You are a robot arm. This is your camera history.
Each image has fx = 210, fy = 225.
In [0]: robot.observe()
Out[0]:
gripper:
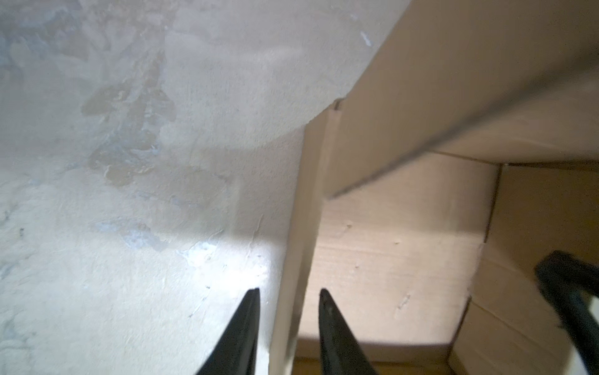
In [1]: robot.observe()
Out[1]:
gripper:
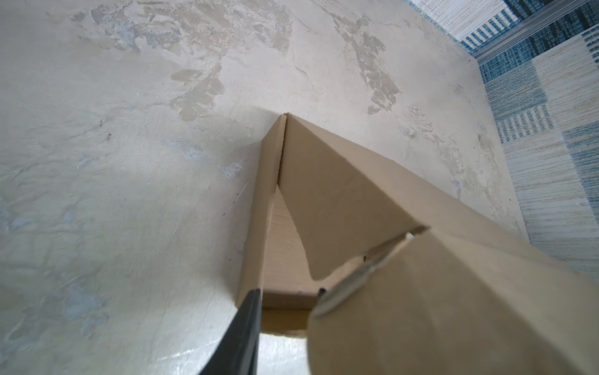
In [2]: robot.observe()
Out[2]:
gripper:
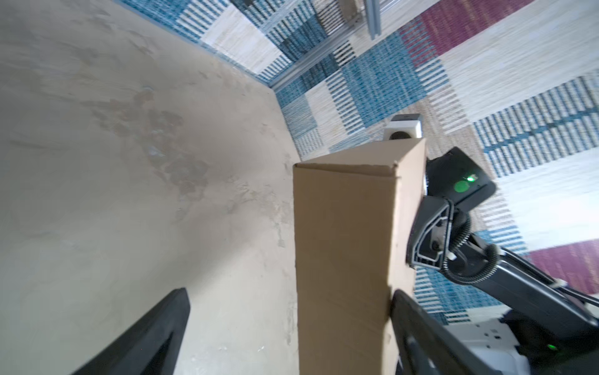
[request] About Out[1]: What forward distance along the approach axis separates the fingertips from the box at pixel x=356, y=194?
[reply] 2.0 centimeters
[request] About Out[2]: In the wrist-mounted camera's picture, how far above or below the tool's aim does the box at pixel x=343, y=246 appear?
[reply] 1.5 centimeters up
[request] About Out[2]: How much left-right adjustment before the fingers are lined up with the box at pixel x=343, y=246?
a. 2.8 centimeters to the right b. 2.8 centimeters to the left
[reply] a
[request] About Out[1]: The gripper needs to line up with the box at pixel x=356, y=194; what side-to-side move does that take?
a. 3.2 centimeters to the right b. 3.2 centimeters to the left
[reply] a
